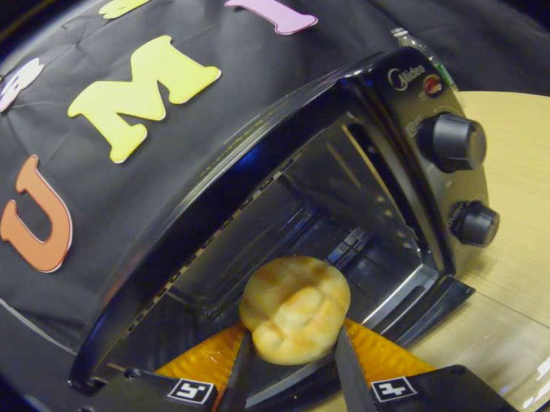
1. More than 20 cm between the camera and point column 215, row 203? Yes or no?
No
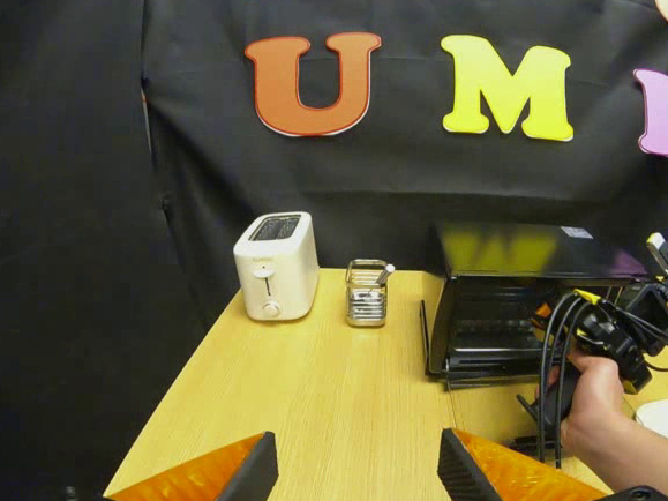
2. More than 200 cm between the camera and point column 552, row 177? Yes or no?
No
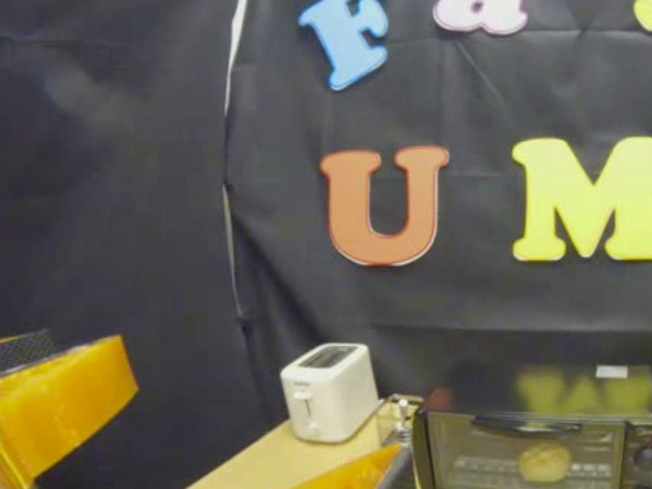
3. More than 40 cm between the camera and point column 554, row 279? Yes or no?
Yes
